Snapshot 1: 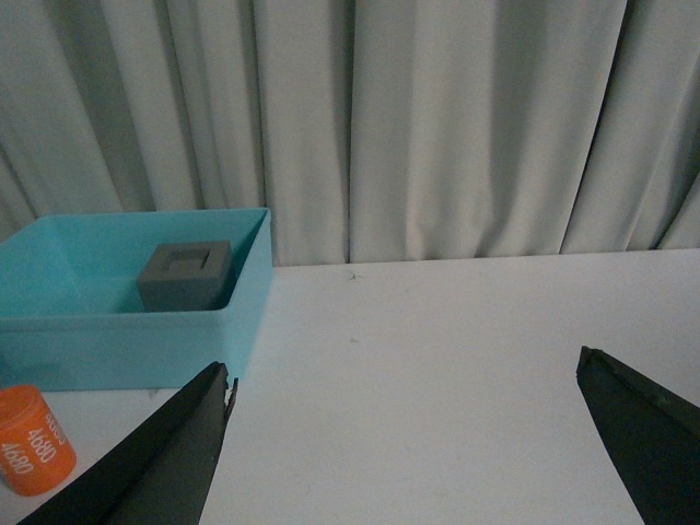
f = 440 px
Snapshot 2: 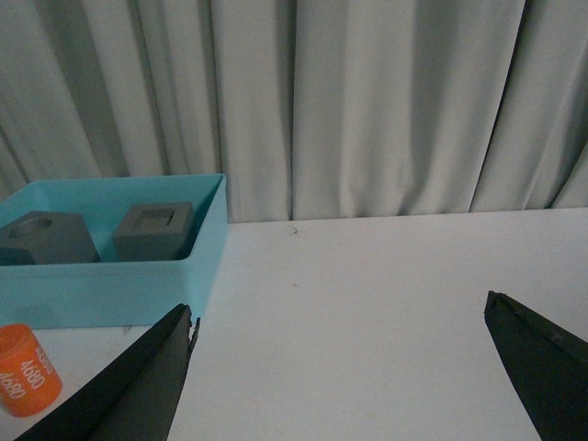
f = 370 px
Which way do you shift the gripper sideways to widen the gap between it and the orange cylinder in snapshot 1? right
